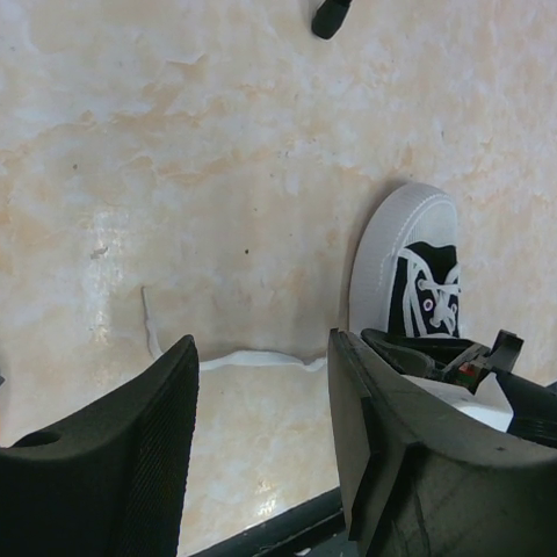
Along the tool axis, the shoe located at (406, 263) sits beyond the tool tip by 0.168 metres.
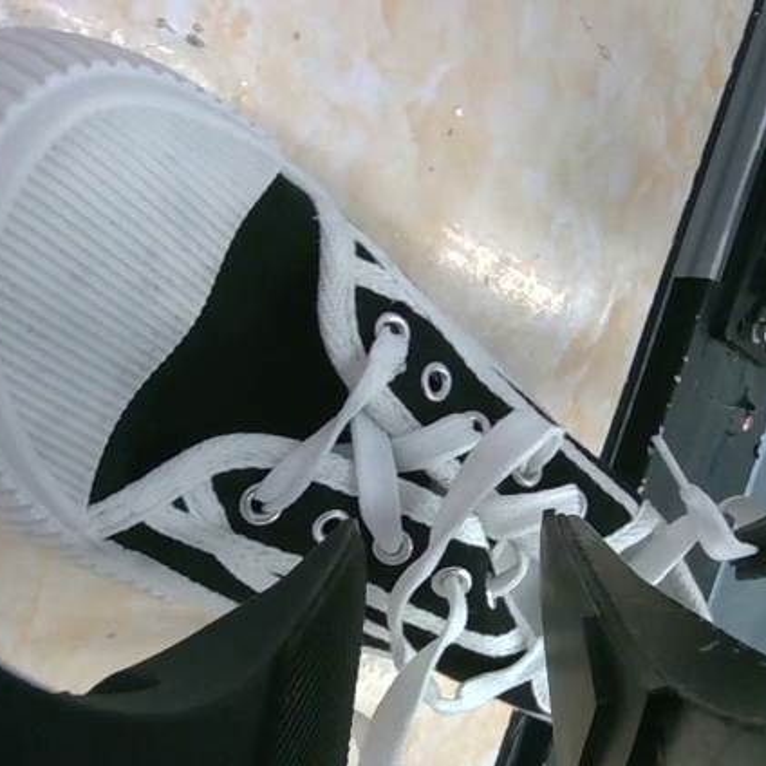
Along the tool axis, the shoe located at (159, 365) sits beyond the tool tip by 0.018 metres.
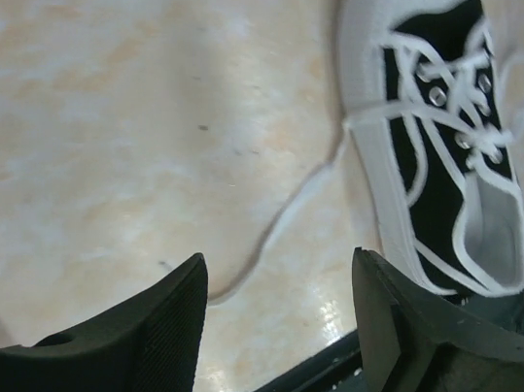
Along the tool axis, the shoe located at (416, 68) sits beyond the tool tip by 0.135 metres.
